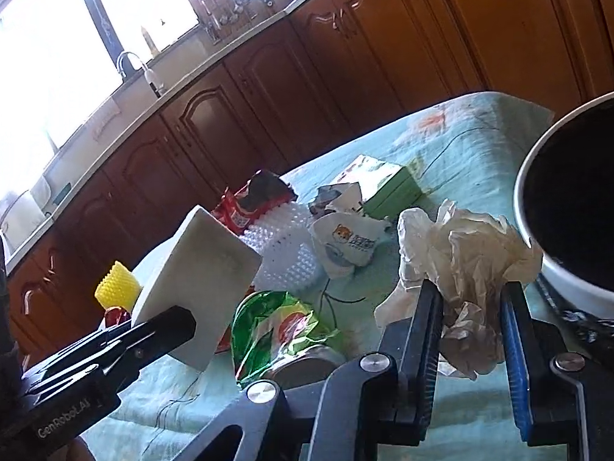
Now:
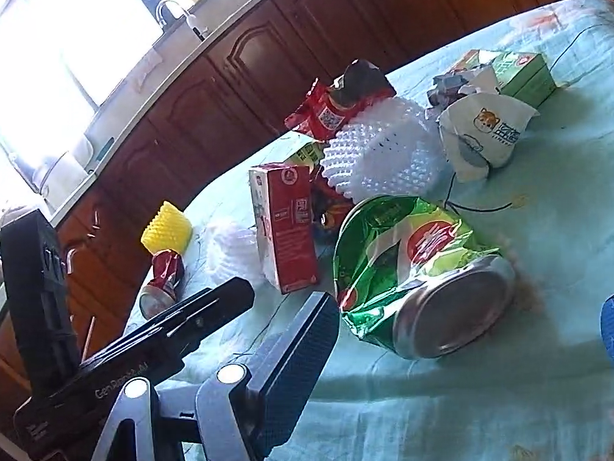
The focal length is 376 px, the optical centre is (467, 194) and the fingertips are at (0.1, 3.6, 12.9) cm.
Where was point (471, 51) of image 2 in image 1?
[360, 156]
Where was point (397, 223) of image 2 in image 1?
[272, 313]
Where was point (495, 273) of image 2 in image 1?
[322, 359]
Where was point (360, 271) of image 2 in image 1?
[247, 350]
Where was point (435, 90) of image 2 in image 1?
[314, 202]
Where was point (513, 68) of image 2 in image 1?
[381, 181]
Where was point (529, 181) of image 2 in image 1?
[383, 278]
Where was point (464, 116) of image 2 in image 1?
[325, 230]
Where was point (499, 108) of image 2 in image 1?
[352, 224]
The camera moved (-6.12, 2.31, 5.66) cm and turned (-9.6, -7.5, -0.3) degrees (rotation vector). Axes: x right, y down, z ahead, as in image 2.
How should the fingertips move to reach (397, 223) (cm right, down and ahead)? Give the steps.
Match in image 1: (272, 313)
Lens distortion: too large to triangulate
Estimated depth ≈ 18.4 cm
Right of the camera = (x − centre x) × depth ÷ focal length = (397 − 467) × 18.4 ÷ 376 = -3.4 cm
Down from the camera = (y − centre y) × depth ÷ focal length = (223 − 194) × 18.4 ÷ 376 = 1.4 cm
Offset = (right, down, depth) − fingertips = (-3.4, 1.4, 18.4) − (0.1, 3.6, 12.9) = (-3.5, -2.2, 5.5) cm
Would the fingertips close on that exact spot? no
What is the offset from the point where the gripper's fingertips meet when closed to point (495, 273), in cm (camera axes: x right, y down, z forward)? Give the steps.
Match in image 1: (322, 359)
Lens distortion: too large to triangulate
Estimated depth ≈ 14.2 cm
Right of the camera = (x − centre x) × depth ÷ focal length = (495 − 467) × 14.2 ÷ 376 = 1.1 cm
Down from the camera = (y − centre y) × depth ÷ focal length = (273 − 194) × 14.2 ÷ 376 = 3.0 cm
Offset = (right, down, depth) − fingertips = (1.1, 3.0, 14.2) − (0.1, 3.6, 12.9) = (1.0, -0.6, 1.3) cm
Would the fingertips close on that exact spot? maybe
